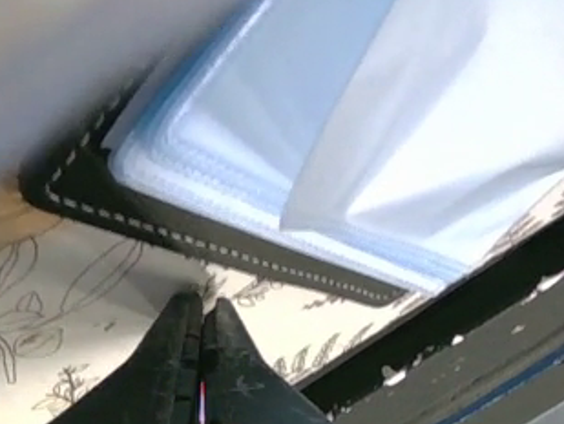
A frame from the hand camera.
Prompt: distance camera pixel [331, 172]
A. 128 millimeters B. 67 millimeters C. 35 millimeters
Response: A

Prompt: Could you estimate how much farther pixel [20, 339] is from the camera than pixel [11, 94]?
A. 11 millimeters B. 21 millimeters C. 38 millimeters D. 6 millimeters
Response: C

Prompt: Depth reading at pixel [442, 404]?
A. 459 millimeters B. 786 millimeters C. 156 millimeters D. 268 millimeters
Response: D

